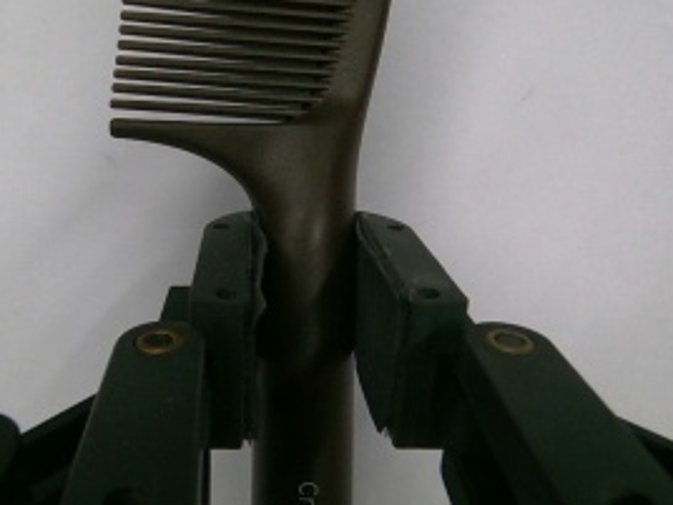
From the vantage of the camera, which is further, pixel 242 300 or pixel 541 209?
pixel 541 209

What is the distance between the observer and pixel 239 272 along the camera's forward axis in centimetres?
8.1

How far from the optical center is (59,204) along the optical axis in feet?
0.451

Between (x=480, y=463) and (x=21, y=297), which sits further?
(x=21, y=297)

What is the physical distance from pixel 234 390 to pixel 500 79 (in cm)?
11.6

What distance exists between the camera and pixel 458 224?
0.143 m

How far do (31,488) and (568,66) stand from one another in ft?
0.509

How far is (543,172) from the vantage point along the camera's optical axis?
0.482ft

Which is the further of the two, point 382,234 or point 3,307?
point 3,307

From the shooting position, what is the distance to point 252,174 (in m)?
0.091

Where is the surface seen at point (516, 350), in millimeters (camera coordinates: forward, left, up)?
(73, -23, -13)

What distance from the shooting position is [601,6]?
0.157 meters

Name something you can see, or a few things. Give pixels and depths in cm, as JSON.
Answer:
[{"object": "comb", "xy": [287, 146], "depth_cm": 9.0}]

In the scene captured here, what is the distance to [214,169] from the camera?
142 millimetres

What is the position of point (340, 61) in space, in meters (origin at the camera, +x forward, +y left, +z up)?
(0.095, 0.000, 0.033)

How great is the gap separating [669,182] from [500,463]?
0.116 metres

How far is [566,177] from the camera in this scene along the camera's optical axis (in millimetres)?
147
